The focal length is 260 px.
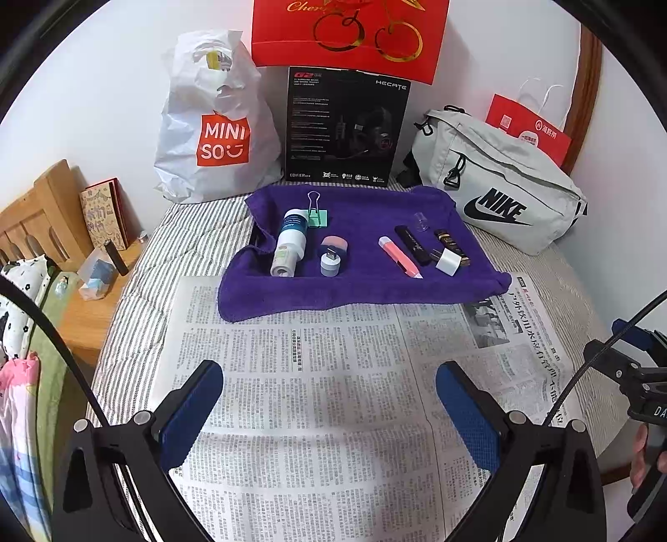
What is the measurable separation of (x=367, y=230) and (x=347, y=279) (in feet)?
0.461

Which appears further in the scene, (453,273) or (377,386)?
(453,273)

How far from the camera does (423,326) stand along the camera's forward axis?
0.942ft

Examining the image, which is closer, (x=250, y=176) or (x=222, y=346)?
(x=222, y=346)

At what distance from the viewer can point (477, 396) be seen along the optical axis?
3.01 inches

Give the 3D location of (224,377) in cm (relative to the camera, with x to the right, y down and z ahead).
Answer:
(-10.3, 8.6, 22.7)

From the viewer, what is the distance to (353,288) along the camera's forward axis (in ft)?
0.904

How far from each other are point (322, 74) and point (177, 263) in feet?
1.234

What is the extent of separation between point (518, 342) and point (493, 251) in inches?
7.65

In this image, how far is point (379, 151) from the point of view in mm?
432

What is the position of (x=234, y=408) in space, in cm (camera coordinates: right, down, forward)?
(-8.8, 11.0, 20.8)

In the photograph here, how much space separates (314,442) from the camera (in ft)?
0.635

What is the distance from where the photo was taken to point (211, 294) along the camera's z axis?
0.941ft

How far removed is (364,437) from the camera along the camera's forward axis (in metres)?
0.199

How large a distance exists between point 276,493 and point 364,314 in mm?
211

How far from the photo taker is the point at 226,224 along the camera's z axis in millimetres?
379

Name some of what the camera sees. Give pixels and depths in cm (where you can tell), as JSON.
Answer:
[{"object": "purple towel", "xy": [367, 287], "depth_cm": 27.7}, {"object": "red gift bag", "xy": [350, 33]}, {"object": "wooden side table", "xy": [92, 305]}, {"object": "small pink-and-grey USB gadget", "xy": [335, 242], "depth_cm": 32.9}, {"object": "black headset box", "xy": [345, 125], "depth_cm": 38.7}, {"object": "white bottle", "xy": [290, 242], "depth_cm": 30.3}]

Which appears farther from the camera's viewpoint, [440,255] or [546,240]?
[546,240]
